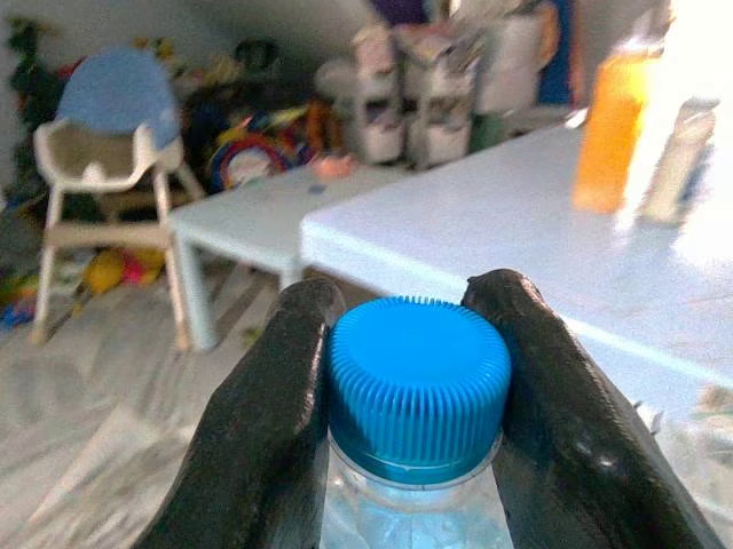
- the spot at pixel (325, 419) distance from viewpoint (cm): 7.1
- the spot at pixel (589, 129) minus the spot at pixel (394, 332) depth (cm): 39.0
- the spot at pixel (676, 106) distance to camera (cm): 41.3
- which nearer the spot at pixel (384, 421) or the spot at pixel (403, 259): spot at pixel (384, 421)
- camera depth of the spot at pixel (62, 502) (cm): 101.5
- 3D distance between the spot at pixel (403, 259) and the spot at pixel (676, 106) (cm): 28.2
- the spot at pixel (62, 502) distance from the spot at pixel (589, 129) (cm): 123.6
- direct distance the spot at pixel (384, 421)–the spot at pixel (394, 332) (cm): 1.6
